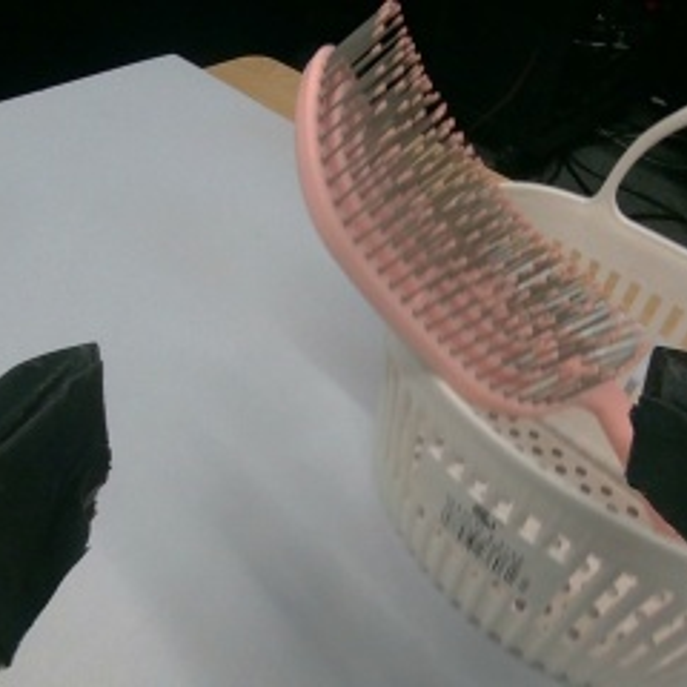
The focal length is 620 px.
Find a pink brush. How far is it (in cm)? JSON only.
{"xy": [476, 290], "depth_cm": 16.7}
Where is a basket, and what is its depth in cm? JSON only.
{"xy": [519, 516], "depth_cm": 15.9}
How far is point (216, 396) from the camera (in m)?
0.287
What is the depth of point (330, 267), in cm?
35.6
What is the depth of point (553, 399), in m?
0.171
